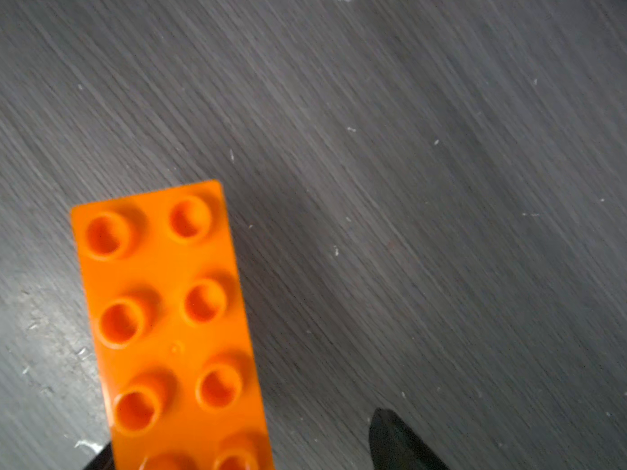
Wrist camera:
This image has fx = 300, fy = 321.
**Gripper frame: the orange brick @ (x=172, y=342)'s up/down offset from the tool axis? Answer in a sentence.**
In the wrist camera image, the vertical offset of the orange brick @ (x=172, y=342) from the gripper's pointing line is 4.5 centimetres up.

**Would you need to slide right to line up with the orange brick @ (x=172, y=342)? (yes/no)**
no

